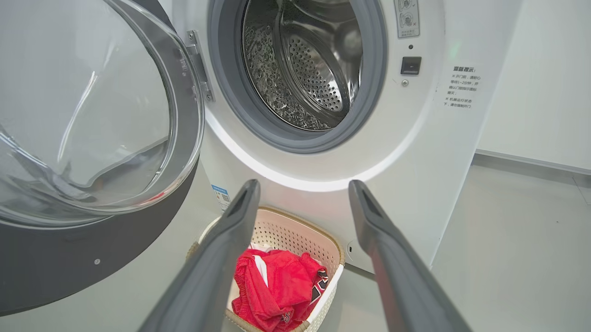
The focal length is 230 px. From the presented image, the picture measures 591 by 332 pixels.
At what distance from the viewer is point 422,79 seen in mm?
286

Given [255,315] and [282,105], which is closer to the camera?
[255,315]

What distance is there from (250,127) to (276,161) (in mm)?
91

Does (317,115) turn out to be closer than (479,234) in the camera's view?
No

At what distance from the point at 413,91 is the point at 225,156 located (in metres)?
0.42

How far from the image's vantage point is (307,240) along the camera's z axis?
0.53m

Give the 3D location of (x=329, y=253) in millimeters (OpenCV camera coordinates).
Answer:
(73, 148, 481)

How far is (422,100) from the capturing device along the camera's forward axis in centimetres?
29.7

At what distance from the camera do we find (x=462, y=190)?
29.95 inches

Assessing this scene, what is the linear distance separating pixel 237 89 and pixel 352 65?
40.8cm

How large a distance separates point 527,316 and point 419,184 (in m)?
0.40

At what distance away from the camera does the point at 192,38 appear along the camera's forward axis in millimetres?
422

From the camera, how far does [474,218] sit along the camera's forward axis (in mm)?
661

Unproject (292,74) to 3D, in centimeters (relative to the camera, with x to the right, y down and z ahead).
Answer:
(-1.3, -38.8, 79.5)

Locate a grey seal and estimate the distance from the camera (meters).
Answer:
[374, 83], 0.317 meters

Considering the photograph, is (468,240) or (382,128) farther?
(468,240)

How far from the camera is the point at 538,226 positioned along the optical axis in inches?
23.91

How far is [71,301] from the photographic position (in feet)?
1.79
